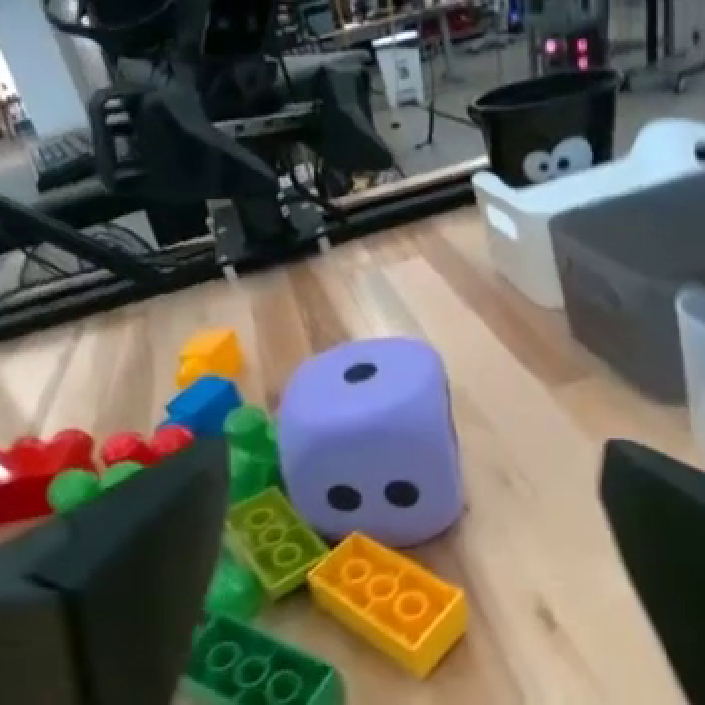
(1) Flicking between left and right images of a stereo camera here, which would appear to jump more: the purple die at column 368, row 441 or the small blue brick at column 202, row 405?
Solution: The purple die.
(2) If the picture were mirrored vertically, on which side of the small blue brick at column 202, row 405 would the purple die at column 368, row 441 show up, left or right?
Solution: Right.
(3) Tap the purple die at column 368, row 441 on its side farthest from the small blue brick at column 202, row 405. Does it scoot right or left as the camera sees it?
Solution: Left.
